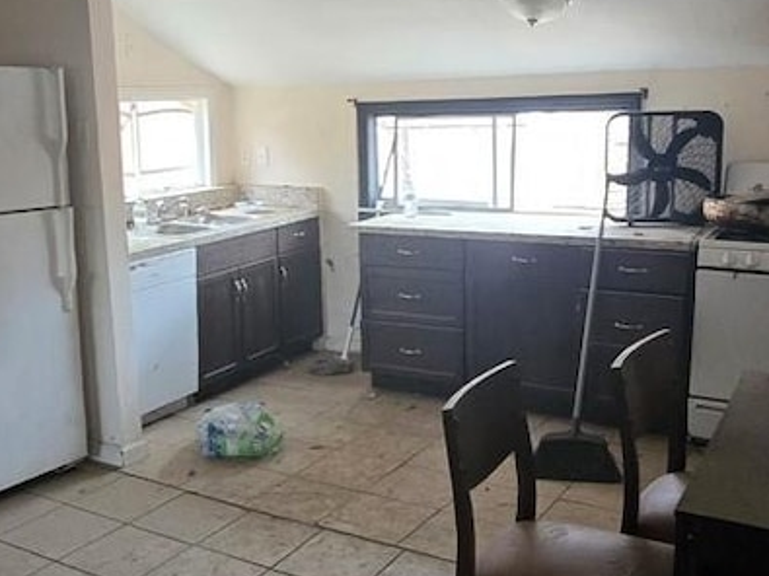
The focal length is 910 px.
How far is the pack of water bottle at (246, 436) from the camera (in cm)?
384.6
